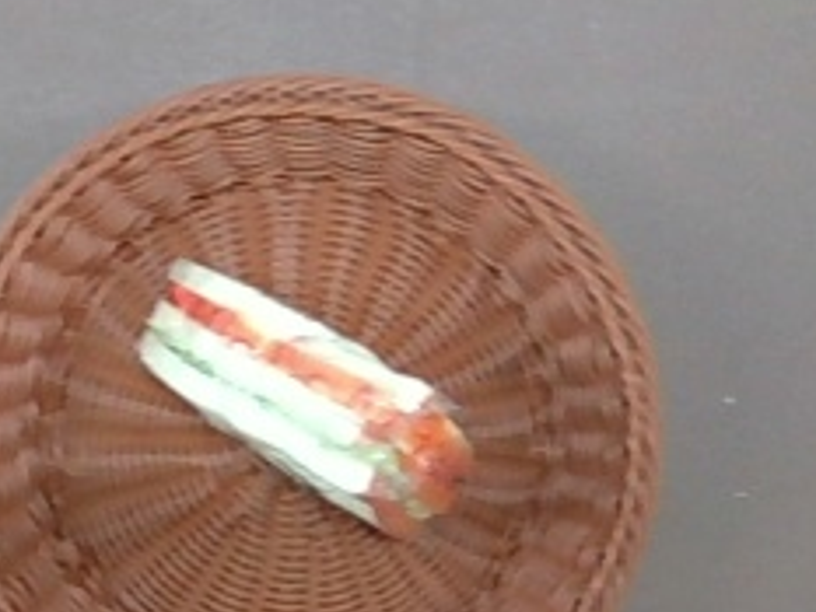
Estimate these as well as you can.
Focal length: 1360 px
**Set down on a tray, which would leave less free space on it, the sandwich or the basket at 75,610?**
the basket

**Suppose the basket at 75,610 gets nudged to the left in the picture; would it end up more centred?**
no

